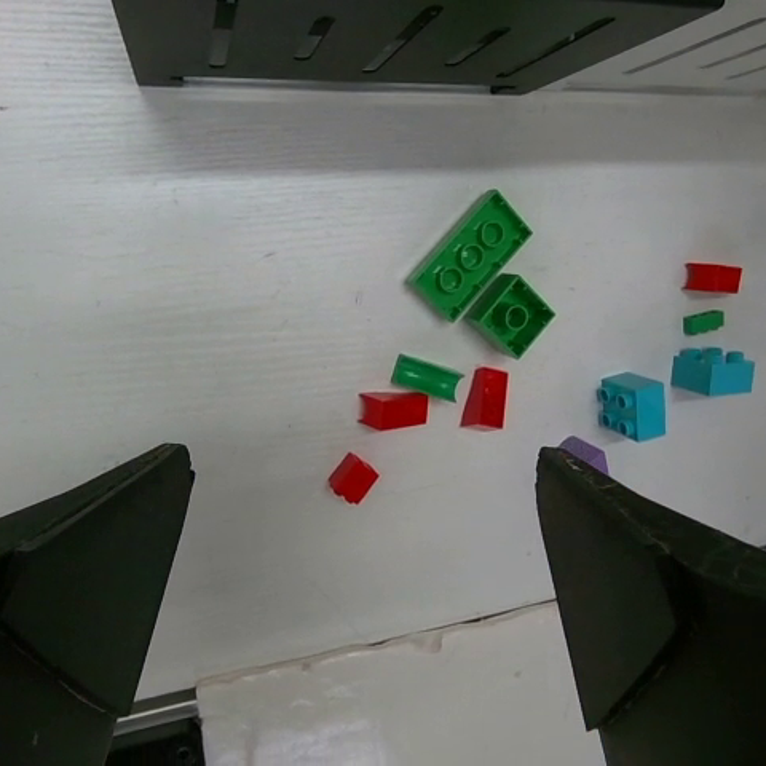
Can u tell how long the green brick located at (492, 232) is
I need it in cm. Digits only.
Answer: 6.7
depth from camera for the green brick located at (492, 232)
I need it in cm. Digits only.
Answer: 32.7
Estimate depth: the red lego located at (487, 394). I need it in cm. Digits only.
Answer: 33.9
